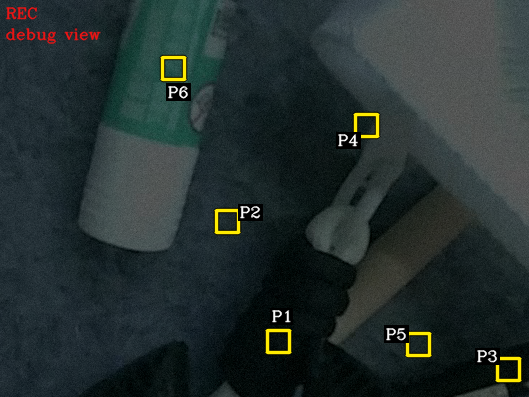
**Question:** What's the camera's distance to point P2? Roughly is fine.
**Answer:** 142 millimeters

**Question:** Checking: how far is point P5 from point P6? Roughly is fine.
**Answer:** 82 millimeters

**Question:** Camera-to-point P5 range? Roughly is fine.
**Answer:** 149 millimeters

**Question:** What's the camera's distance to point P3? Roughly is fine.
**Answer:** 138 millimeters

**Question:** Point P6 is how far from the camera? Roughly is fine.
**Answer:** 118 millimeters

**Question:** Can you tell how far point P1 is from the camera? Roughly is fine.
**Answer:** 123 millimeters

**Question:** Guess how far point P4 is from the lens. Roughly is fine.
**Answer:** 140 millimeters

